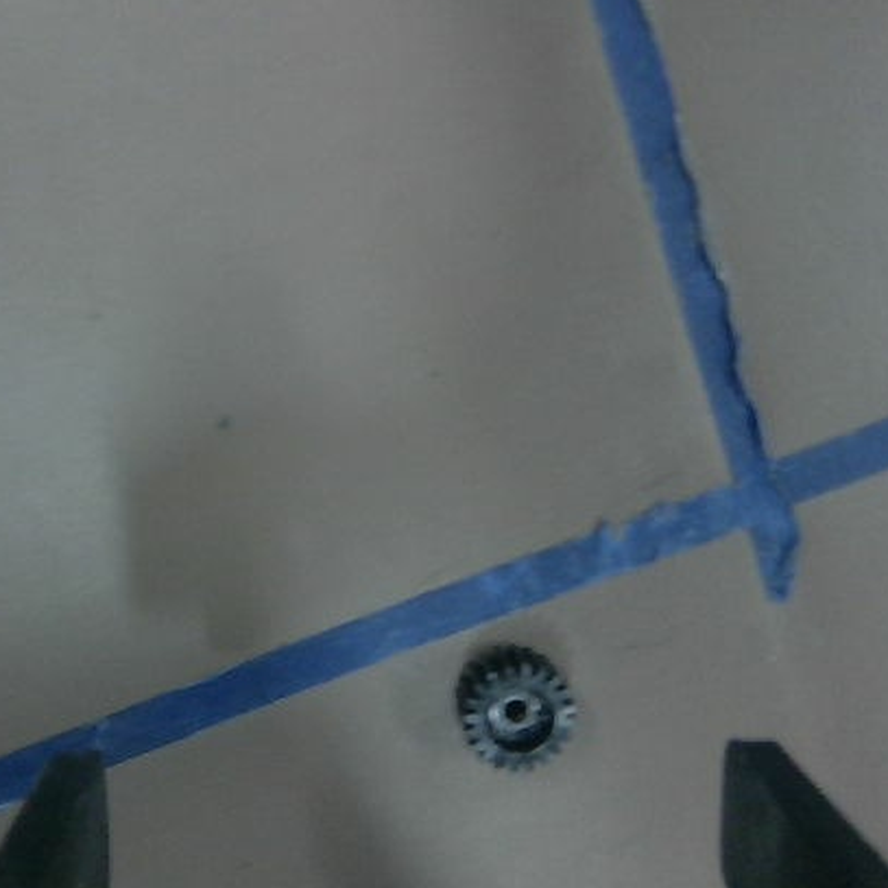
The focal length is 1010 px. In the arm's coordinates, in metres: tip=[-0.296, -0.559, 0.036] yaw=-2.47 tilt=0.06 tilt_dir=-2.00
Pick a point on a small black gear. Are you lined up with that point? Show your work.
Small black gear: at (513, 697)
Where the gripper would land: (383, 678)
Offset right in the image ≈ 0.025 m
Offset up in the image ≈ -0.005 m
Image right, in the arm's axes = (cos(yaw), sin(yaw)) = (cos(-2.47), sin(-2.47)) = (-0.783, -0.622)
Image up, in the arm's axes = (-sin(yaw), cos(yaw)) = (0.622, -0.783)
Move = offset right · image right + offset up · image up = 0.025 · (-0.783, -0.622) + (-0.005) · (0.622, -0.783) = (-0.023, -0.012) m
New position = tip + move = (-0.296, -0.559) + (-0.023, -0.012) = (-0.319, -0.571) m
Length of the move = √((-0.023)² + (-0.012)²) = 0.026 m
Lined up (within 0.02 m)? 0.026 ≥ 0.02, so no
